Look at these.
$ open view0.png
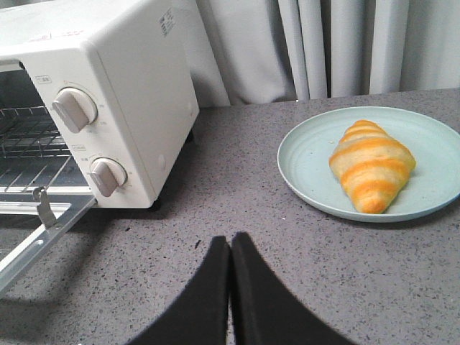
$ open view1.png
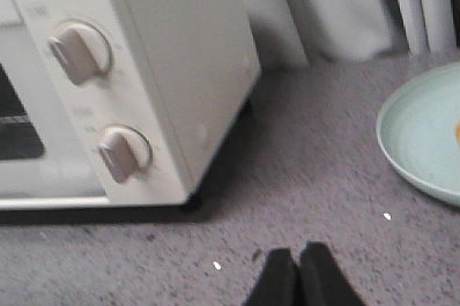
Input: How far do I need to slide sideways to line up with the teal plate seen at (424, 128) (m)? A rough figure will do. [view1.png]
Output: Right by 0.11 m
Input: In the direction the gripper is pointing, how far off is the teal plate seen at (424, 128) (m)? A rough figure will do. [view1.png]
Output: 0.34 m
